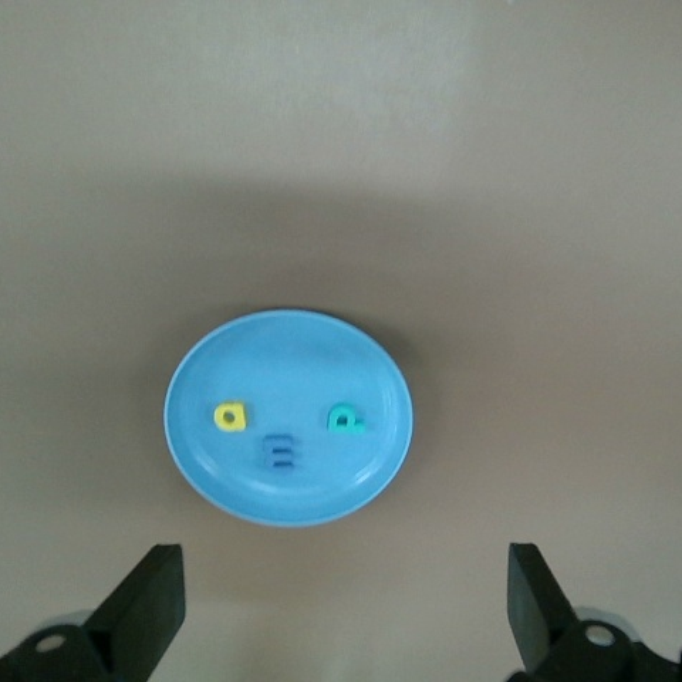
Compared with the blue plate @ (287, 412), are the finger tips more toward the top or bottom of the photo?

bottom

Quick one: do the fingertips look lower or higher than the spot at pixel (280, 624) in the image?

higher

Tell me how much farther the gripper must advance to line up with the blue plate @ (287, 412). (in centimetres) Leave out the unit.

29.4

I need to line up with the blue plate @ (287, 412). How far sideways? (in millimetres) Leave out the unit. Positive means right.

-69

